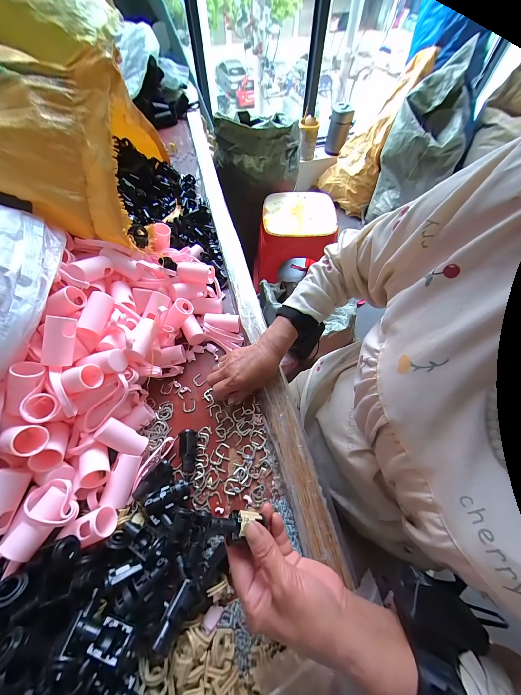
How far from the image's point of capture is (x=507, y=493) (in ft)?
0.538

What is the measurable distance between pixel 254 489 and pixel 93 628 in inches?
7.46

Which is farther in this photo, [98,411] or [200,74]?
[200,74]

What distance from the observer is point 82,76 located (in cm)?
33.6

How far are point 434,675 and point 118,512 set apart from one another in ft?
1.075

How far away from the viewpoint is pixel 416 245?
22.1 centimetres

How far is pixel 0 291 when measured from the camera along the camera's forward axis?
10.73 inches

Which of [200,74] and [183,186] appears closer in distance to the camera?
[183,186]

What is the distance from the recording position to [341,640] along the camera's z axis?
17.4 centimetres

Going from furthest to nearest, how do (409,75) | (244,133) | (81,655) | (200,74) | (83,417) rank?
(200,74) > (409,75) > (244,133) > (83,417) > (81,655)

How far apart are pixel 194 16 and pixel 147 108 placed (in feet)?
2.703

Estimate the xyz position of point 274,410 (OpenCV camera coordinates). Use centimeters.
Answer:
(2.1, 9.6, 36.5)

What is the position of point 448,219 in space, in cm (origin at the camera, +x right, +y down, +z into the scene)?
(15.5, -10.5, 19.8)

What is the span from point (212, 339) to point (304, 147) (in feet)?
5.363

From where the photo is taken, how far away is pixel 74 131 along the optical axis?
341 millimetres

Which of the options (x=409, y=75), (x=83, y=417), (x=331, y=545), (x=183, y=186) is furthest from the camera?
(x=409, y=75)

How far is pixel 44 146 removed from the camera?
32.8 cm

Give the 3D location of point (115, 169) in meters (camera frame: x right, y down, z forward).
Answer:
(-0.218, -0.267, 0.362)

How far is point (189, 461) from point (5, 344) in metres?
0.253

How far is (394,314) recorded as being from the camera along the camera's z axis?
9.14 inches

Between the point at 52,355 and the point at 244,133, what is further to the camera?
the point at 244,133

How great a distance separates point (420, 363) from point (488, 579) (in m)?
0.146

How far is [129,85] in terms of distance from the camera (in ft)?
2.433
